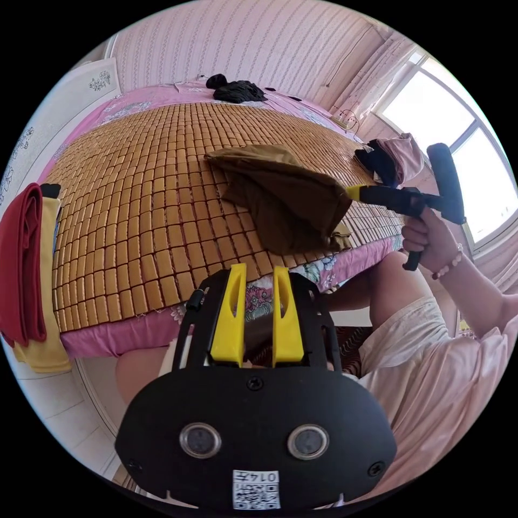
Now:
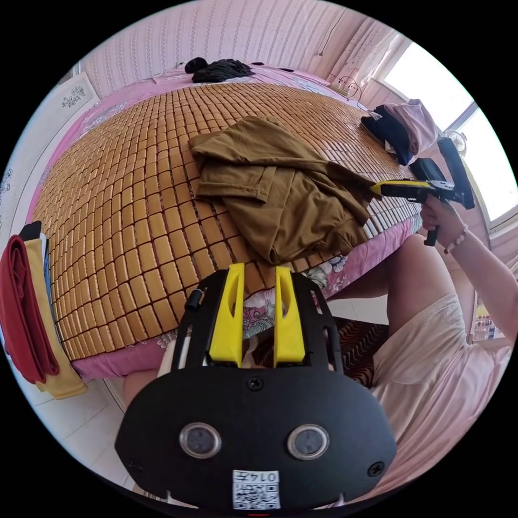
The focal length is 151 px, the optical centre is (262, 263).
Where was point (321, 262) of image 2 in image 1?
[316, 259]
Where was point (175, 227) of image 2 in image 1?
[202, 216]
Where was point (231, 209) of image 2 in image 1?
[250, 210]
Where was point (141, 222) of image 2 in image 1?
[172, 208]
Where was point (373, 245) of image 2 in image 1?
[357, 253]
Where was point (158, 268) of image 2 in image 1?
[184, 246]
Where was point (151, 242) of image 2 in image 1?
[180, 225]
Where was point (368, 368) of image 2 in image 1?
[356, 360]
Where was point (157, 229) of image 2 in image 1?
[186, 215]
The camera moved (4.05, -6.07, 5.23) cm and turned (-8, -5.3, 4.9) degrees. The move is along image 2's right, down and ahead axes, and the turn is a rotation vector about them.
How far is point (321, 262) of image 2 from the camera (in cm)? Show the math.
In image 1: (316, 259)
Lens distortion: small
With the camera's turn undone = (316, 259) rotated by (8, 5.3, -4.9) degrees = (332, 232)
Shift in y = 232 - 262 = -30 px
Pixels from centre = 232 - 263 = -31 px
Depth = (focal length * move down - pixels from centre * move ahead) / shift = (151 * (-6.07) - (-31) * 5.23) / (-30) = (-916.57 - (-162.13)) / (-30) = -754.44 / (-30) = 25.1 cm
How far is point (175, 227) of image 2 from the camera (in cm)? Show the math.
In image 1: (202, 216)
Lens distortion: too large to triangulate
Estimated depth: about 21.4 cm
